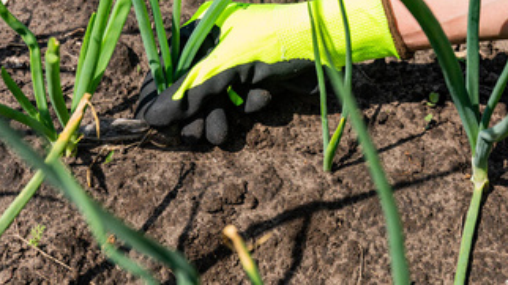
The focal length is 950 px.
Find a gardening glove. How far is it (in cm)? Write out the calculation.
Position in the image: (268, 59)
Edge pixels: (136, 115), (388, 5)
Apparent size = √((388 - 136)² + (115 - 5)²) = 275 px
Real size ≈ 19.5 cm
Depth = focal length · real size / apparent size = 950 · 19.5 / 275 = 67.4 cm
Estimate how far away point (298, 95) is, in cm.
69.8
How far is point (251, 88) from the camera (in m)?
0.683
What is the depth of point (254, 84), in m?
0.679
